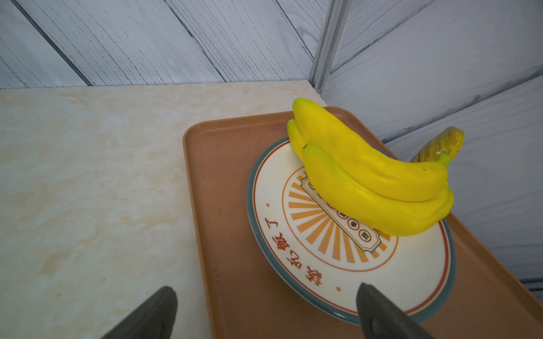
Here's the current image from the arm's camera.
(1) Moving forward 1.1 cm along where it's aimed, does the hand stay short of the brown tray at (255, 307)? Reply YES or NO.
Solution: YES
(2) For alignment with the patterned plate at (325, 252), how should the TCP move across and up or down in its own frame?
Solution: 1.9 in right; 1.6 in down
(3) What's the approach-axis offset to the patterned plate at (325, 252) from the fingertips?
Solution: Roughly 2.3 in
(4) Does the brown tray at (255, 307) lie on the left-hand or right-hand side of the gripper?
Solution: Left
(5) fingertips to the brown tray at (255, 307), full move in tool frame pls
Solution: 0.4 in left; 2.3 in down; 1.0 in forward
